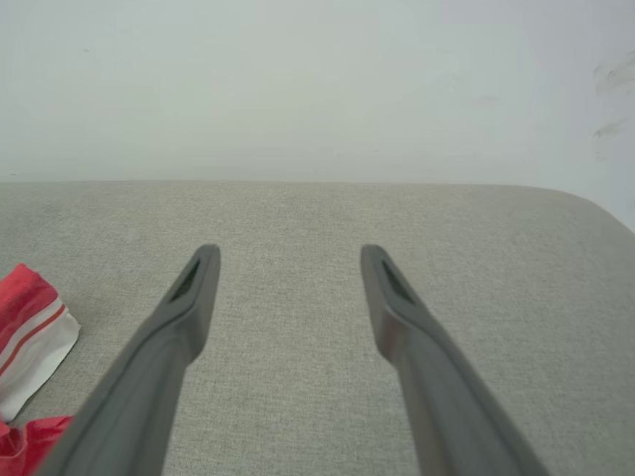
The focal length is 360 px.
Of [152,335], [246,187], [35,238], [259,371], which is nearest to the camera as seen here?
[152,335]

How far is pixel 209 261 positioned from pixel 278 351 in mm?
185

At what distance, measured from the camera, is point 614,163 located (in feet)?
2.067

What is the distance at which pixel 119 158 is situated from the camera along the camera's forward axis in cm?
64.6

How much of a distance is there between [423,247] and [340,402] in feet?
0.612

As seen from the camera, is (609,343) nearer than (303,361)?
No

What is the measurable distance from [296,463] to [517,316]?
0.695 ft

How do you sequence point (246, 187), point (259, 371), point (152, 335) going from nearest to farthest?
point (152, 335)
point (259, 371)
point (246, 187)

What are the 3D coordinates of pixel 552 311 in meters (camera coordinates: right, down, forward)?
(0.195, 0.062, 0.310)

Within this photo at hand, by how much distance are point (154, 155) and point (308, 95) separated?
307 mm

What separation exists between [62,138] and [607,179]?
995 millimetres

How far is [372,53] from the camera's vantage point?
535mm

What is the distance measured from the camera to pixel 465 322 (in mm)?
295

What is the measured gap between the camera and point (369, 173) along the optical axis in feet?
2.136

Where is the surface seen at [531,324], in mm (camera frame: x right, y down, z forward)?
(171, 70, 298)

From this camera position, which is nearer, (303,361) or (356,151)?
(303,361)

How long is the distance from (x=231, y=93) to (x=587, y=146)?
59.6cm

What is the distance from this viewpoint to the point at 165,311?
0.258ft

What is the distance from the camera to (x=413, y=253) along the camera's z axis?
35.7cm

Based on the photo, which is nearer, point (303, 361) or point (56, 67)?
point (303, 361)

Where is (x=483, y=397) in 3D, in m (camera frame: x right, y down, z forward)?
(0.031, 0.030, 0.068)

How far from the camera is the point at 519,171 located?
642 millimetres

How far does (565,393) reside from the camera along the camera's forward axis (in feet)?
0.831
